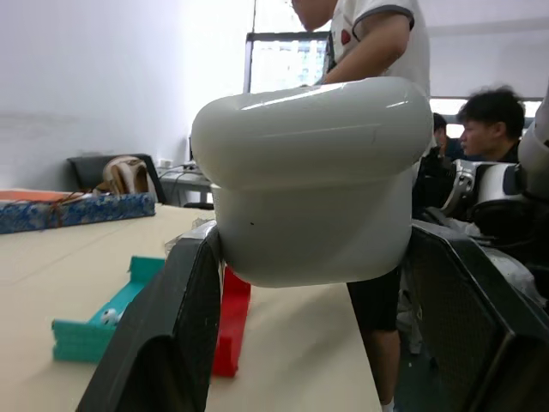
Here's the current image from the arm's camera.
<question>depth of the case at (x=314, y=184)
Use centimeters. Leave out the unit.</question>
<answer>8</answer>
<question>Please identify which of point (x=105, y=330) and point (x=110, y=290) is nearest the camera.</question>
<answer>point (x=105, y=330)</answer>
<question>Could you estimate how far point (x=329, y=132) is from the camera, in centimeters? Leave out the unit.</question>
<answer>7</answer>
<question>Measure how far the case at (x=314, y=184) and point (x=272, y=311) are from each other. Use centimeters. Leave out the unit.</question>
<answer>33</answer>
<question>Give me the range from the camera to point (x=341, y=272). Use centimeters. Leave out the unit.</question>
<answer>9</answer>
